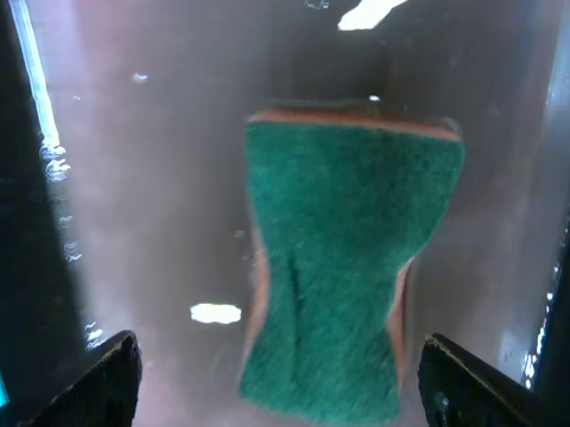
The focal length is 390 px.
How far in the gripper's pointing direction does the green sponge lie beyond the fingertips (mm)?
18 mm.
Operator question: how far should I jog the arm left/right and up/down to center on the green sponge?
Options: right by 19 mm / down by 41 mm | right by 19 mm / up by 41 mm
right by 19 mm / up by 41 mm
